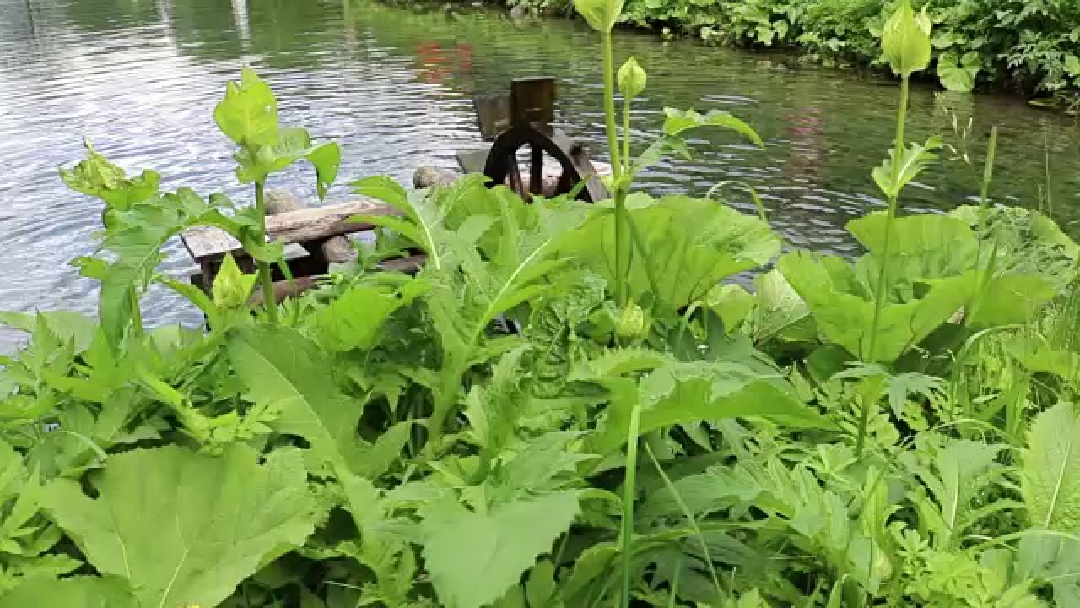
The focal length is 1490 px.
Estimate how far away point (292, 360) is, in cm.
162.8
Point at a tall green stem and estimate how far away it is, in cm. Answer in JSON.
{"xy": [886, 252], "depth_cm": 165.7}
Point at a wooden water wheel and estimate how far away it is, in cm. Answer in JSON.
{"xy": [532, 146], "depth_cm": 340.1}
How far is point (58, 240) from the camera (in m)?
4.08
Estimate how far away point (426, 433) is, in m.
1.66
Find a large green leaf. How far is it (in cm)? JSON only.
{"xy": [702, 401], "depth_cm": 155.4}
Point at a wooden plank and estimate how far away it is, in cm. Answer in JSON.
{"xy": [286, 228], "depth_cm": 332.9}
